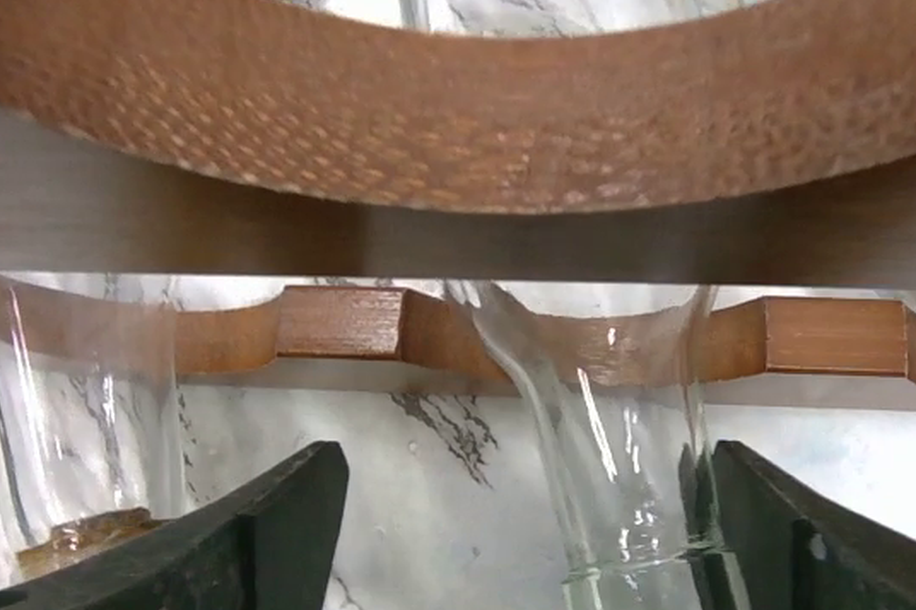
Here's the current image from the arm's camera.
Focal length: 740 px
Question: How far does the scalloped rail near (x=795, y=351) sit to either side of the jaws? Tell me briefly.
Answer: It comes to 5.0 cm right.

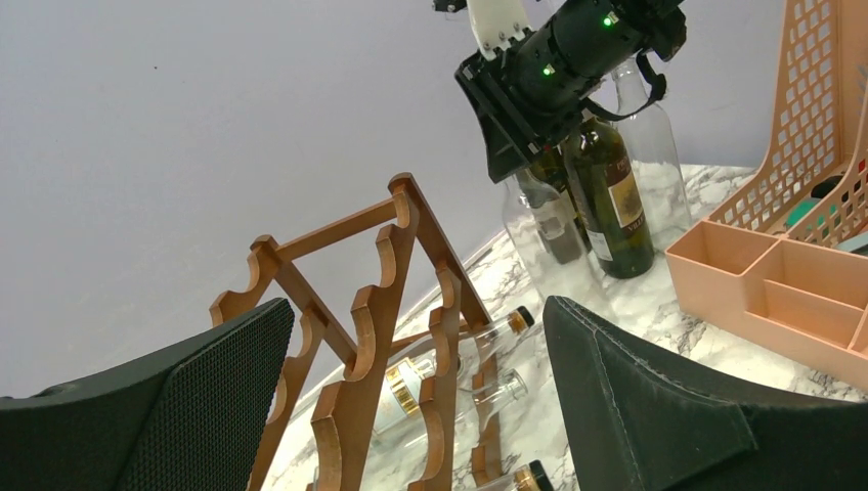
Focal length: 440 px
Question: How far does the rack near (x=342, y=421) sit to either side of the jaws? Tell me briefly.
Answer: It comes to 4.7 cm left.

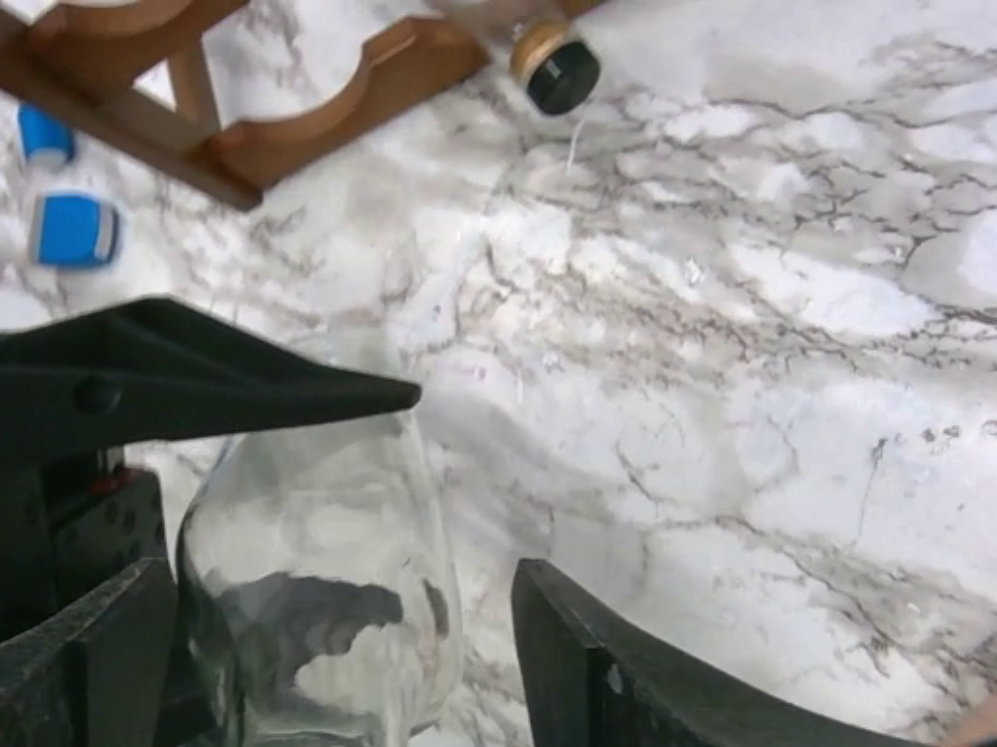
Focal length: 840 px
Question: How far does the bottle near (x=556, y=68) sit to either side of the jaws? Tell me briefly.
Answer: It comes to 7.4 cm right.

